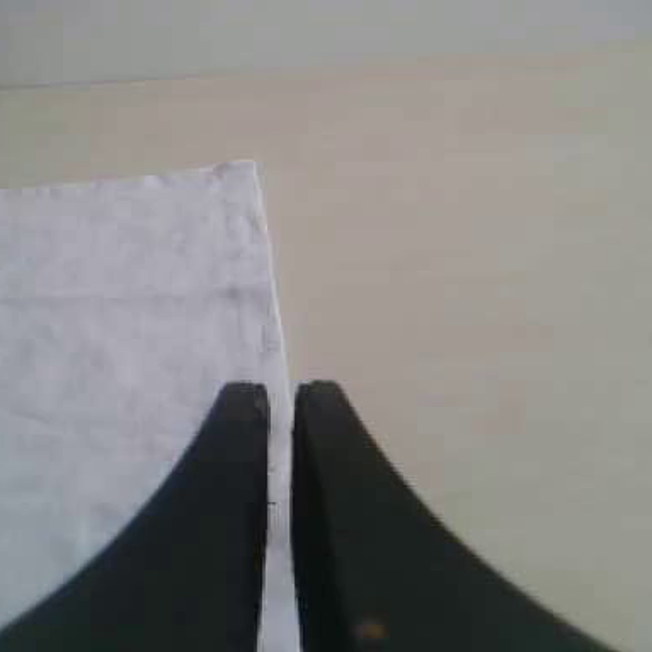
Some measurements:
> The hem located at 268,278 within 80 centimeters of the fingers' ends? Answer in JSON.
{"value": true}
